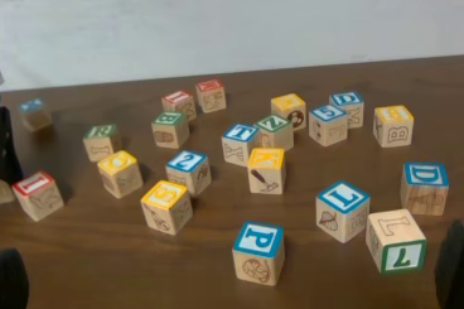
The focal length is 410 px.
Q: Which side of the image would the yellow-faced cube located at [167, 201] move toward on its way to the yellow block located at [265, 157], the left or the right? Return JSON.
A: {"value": "right"}
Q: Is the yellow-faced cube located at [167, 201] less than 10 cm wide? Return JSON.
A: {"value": true}
